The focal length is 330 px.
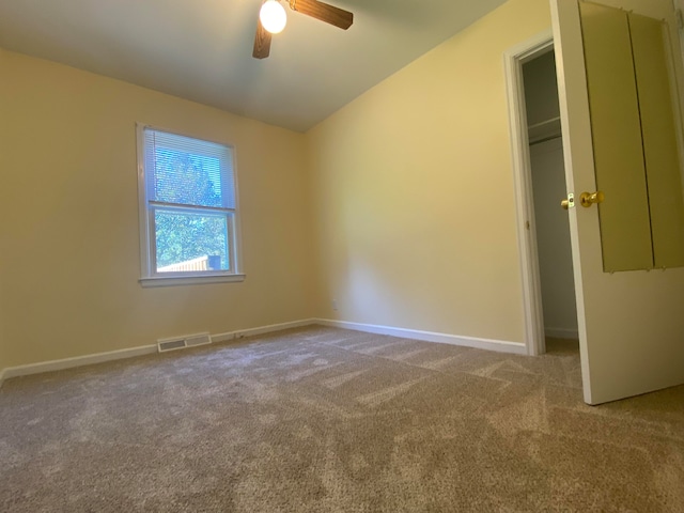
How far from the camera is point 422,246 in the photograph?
303 cm

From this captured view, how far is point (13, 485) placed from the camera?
1.09m

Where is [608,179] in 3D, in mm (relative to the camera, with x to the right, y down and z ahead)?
(1267, -368, 1546)

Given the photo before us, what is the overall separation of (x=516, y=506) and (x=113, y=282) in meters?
3.37

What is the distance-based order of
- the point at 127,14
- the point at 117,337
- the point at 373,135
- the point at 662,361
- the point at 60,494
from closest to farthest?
the point at 60,494
the point at 662,361
the point at 127,14
the point at 117,337
the point at 373,135

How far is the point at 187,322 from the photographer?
3385mm

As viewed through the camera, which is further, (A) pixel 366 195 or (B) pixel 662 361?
(A) pixel 366 195

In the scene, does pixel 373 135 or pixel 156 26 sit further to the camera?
pixel 373 135

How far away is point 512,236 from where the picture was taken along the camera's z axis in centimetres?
241

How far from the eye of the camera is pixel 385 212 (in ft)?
11.1

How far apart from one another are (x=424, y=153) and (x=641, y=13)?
5.11ft

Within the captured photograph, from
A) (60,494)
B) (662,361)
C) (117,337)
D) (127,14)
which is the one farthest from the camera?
(117,337)

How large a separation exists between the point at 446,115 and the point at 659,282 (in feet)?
6.35

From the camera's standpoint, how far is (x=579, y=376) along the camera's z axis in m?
1.83

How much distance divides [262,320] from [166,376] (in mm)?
1650

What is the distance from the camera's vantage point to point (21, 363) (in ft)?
8.46

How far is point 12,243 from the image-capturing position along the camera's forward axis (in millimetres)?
2602

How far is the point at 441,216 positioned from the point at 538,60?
1.78m

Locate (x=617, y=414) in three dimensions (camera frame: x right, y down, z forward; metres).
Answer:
(1.15, 0.66, 1.36)

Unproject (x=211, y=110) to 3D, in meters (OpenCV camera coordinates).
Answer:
(-1.49, -1.66, 3.71)

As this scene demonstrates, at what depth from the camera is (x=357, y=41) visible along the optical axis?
2748mm

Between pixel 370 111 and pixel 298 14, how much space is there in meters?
1.30

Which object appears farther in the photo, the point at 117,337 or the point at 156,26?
the point at 117,337
